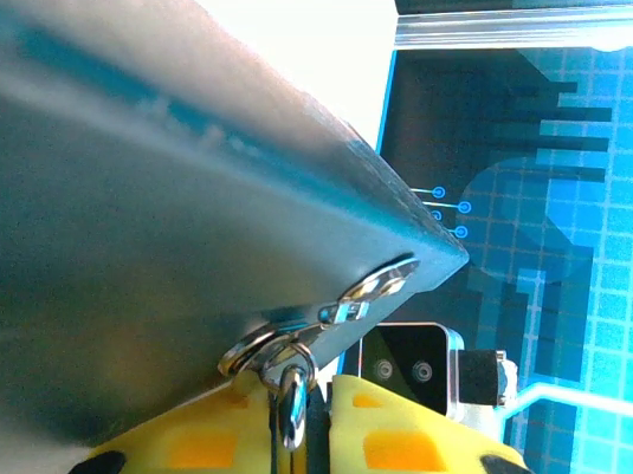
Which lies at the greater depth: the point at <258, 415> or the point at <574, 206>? the point at <574, 206>
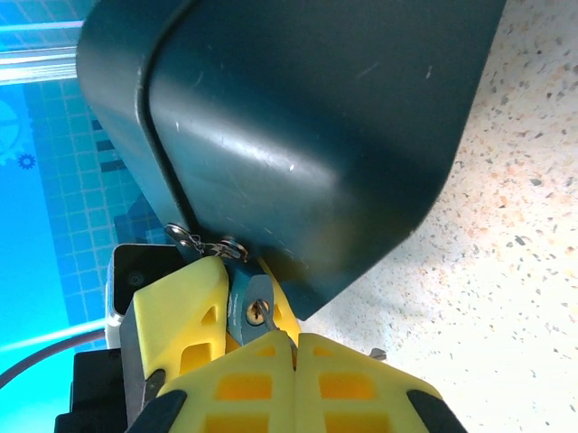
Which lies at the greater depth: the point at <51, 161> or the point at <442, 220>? the point at <51, 161>
